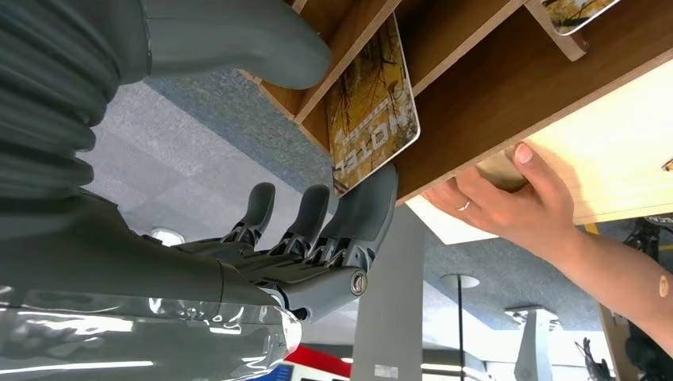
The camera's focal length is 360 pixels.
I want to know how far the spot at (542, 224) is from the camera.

296 millimetres.

